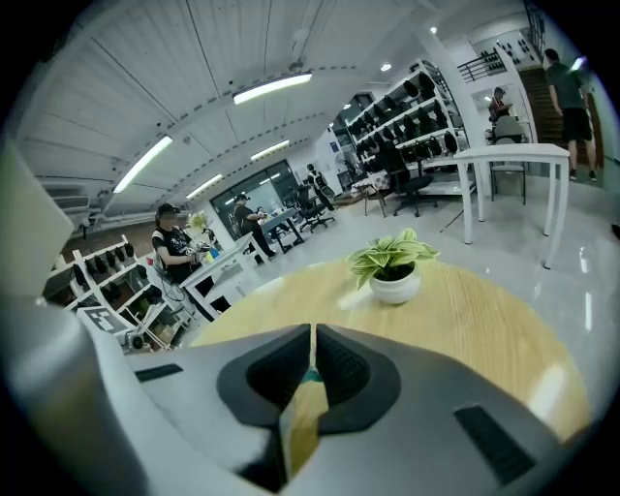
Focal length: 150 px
**The point at column 344, row 244 — depth?**
Roughly 214 centimeters.

**What's the z-distance of the point at column 432, row 294 from the camera?**
Roughly 14 centimeters.

**Check whether the point at column 287, row 129 lies at a greater depth than the point at column 447, row 247.**
Yes.

**Estimate depth: the point at column 314, row 148.**
Roughly 433 centimeters.

**how far away is the point at column 209, row 170 from the camera in this shot**
Roughly 325 centimeters.

**Quick sanity check: the point at column 442, row 244 more than 47 centimeters out from the camera?**
Yes.

